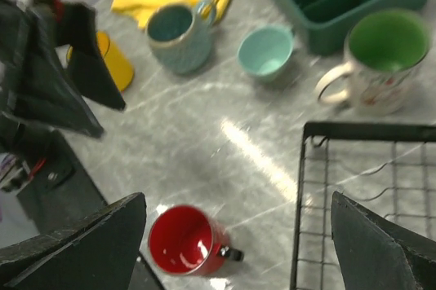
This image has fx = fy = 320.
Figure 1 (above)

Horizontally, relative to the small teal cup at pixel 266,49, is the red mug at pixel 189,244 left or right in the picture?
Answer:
left
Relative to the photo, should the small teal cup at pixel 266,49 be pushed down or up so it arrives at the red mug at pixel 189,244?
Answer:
down
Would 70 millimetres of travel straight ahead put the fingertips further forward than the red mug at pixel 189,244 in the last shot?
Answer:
no
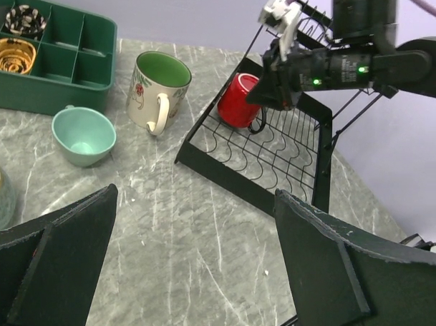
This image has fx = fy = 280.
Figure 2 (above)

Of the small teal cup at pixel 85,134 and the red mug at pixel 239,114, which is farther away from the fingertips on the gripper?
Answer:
the red mug
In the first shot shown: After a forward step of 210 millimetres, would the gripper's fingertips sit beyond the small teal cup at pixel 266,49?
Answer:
no
